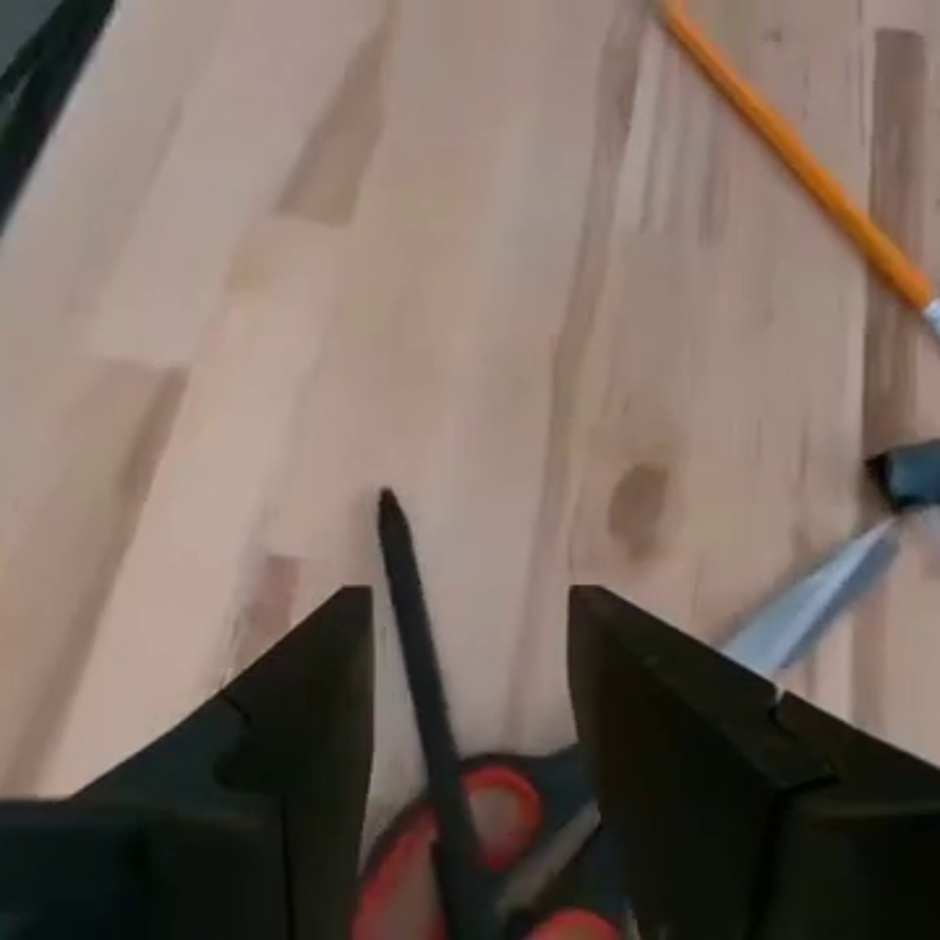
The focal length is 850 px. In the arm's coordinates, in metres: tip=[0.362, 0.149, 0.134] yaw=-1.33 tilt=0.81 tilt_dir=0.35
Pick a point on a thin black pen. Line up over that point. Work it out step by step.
Thin black pen: pixel (419, 685)
Where the gripper would land: (499, 749)
Offset right in the image ≈ -0.021 m
Offset up in the image ≈ 0.018 m
Image right, in the arm's axes = (cos(yaw), sin(yaw)) = (cos(-1.33), sin(-1.33)) = (0.238, -0.971)
Image up, in the arm's axes = (-sin(yaw), cos(yaw)) = (0.971, 0.238)
Move = offset right × image right + offset up × image up = -0.021 × (0.238, -0.971) + 0.018 × (0.971, 0.238) = (0.012, 0.025) m
New position = tip + move = (0.362, 0.149) + (0.012, 0.025) = (0.374, 0.174) m
Distance to move = √(0.012² + 0.025²) = 0.028 m
Already lined up (within 0.02 m)? 0.028 ≥ 0.02, so no
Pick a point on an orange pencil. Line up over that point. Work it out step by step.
Orange pencil: pixel (800, 171)
Where the gripper would land: (499, 749)
Offset right in the image ≈ 0.116 m
Offset up in the image ≈ 0.197 m
Image right, in the arm's axes = (cos(yaw), sin(yaw)) = (cos(-1.33), sin(-1.33)) = (0.238, -0.971)
Image up, in the arm's axes = (-sin(yaw), cos(yaw)) = (0.971, 0.238)
Move = offset right × image right + offset up × image up = 0.116 × (0.238, -0.971) + 0.197 × (0.971, 0.238) = (0.219, -0.066) m
New position = tip + move = (0.362, 0.149) + (0.219, -0.066) = (0.581, 0.083) m
Distance to move = √(0.219² + (-0.066)²) = 0.229 m
Already lined up (within 0.02 m)? 0.229 ≥ 0.02, so no
